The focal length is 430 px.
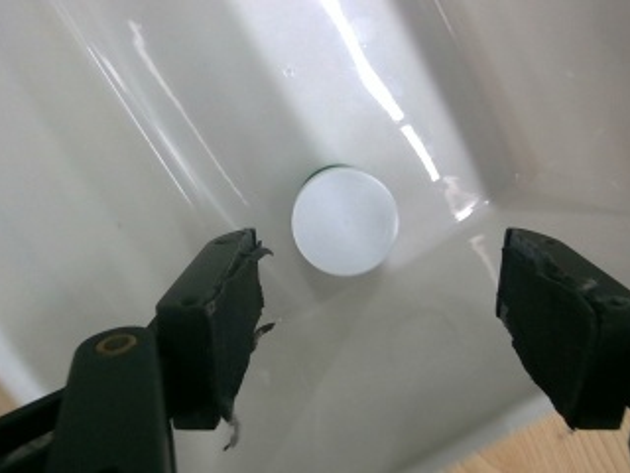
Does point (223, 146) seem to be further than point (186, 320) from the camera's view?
Yes

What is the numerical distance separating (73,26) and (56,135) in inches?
2.81

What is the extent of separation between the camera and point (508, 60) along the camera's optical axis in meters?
0.186

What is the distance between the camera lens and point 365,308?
0.205 m

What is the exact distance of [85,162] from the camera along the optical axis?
16.2cm

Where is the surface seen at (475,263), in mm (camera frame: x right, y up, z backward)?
(74, -12, -191)

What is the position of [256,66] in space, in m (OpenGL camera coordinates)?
(-0.026, 0.077, -0.196)

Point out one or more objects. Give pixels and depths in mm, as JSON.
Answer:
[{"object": "bin", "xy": [77, 148], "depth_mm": 161}, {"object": "bottle", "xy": [343, 221], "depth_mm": 160}]

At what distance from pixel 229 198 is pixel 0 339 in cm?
12.0

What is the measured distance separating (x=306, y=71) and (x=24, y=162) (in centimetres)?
11.7

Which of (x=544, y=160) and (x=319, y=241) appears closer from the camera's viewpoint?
(x=319, y=241)

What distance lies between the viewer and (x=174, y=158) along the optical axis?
8.11 inches

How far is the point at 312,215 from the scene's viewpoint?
0.160 metres

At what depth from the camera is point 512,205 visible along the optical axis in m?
0.198

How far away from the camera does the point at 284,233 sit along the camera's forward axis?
21.2 cm

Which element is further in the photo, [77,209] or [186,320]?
[77,209]

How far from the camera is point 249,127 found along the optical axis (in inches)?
7.96

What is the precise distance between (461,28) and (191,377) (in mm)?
188
